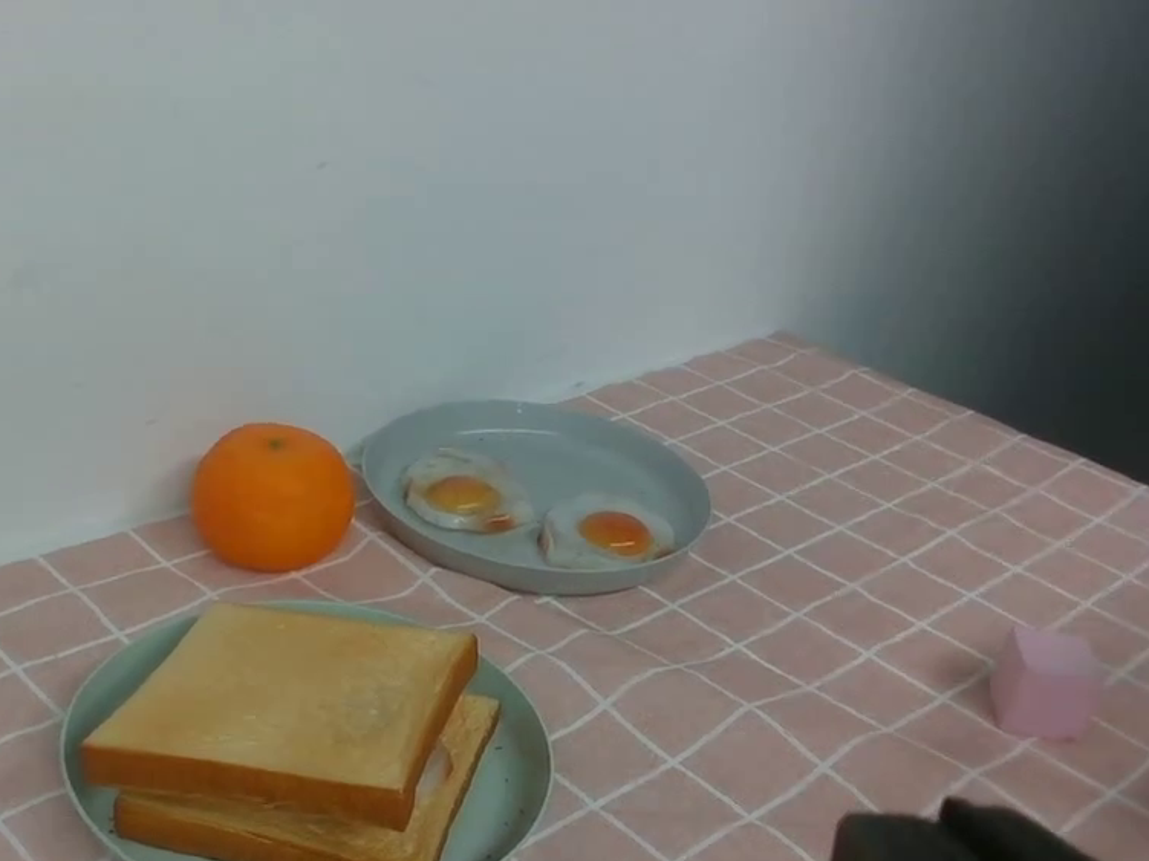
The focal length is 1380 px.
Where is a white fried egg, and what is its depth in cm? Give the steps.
Pixel: (461, 491)
Edges: (403, 485), (526, 494)
Span in pixels = √((526 - 403)² + (494 - 485)²) = 123 px
True span ≈ 6.8 cm
Depth = focal length · true span / span in pixels = 1380 · 6.8 / 123 = 76.3 cm
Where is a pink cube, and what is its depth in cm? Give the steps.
Pixel: (1045, 678)
Edges: (1035, 736), (1054, 634)
Span in pixels = √((1054 - 1035)² + (736 - 634)²) = 104 px
True span ≈ 4.8 cm
Depth = focal length · true span / span in pixels = 1380 · 4.8 / 104 = 63.7 cm
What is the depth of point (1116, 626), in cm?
74.8
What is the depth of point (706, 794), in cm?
59.3
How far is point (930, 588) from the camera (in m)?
0.77
